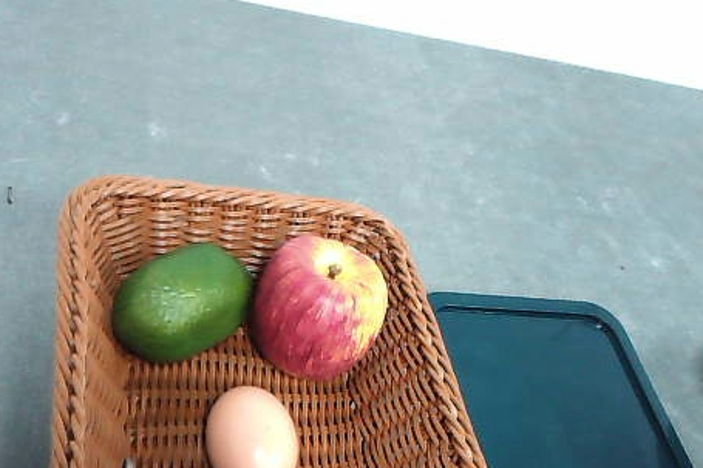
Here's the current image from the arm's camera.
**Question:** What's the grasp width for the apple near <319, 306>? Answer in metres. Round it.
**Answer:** The apple near <319, 306>: about 0.07 m.

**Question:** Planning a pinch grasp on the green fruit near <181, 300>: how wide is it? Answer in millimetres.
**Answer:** I'd say 52 mm.

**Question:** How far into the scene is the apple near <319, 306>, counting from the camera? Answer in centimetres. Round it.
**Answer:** Roughly 35 cm from the viewpoint.

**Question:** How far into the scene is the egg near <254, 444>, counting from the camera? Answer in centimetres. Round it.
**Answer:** Estimated at 33 cm.

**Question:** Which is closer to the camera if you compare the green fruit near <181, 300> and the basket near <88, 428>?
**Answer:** The basket is closer.

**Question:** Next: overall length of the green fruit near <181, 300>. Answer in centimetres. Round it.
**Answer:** I make the green fruit near <181, 300> about 8 cm.

